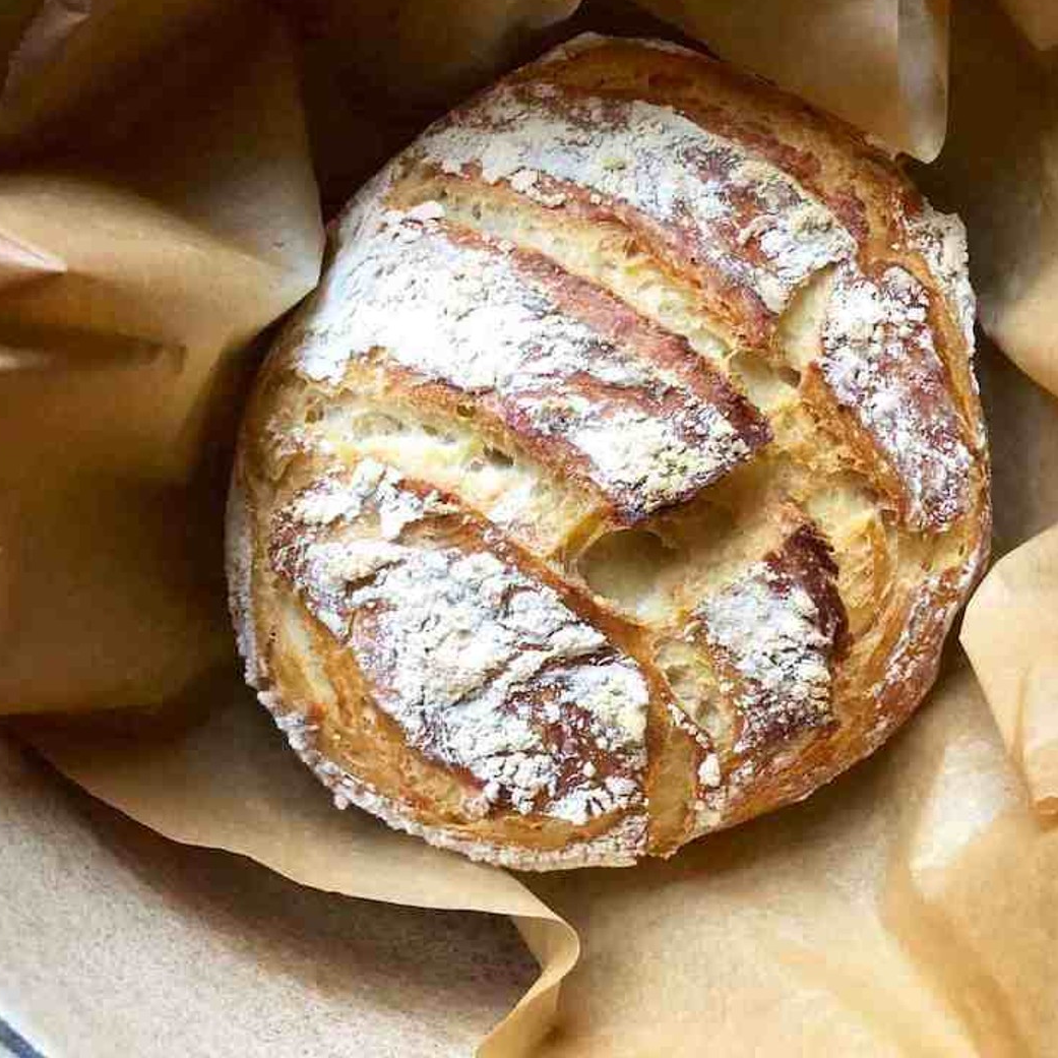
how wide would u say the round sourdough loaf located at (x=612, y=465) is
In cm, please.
About 20.0cm.
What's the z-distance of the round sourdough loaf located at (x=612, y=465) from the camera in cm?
Around 57.7cm.
